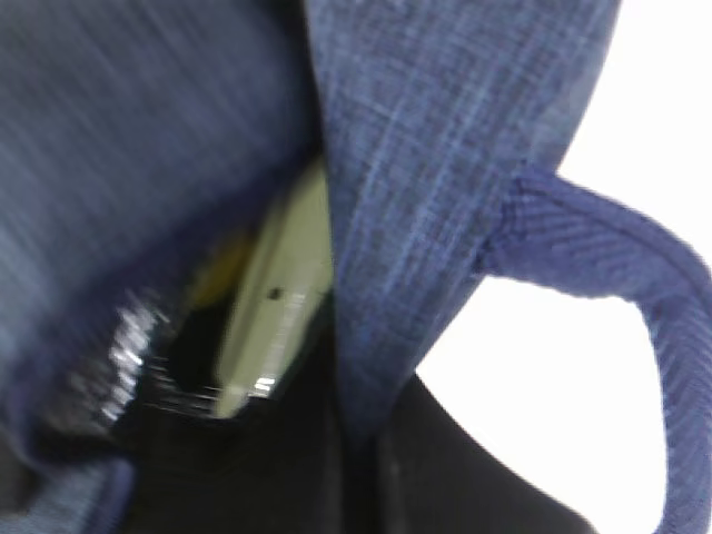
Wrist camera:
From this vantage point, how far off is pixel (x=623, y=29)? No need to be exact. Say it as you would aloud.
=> two hundred fifty-eight millimetres
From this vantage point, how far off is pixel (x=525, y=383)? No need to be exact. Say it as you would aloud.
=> two hundred eighty-eight millimetres
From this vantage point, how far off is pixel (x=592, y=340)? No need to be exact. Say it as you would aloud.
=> two hundred seventy-seven millimetres
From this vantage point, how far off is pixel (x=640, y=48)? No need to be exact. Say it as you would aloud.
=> two hundred fifty-seven millimetres
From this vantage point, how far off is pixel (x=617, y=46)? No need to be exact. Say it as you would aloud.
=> two hundred sixty millimetres
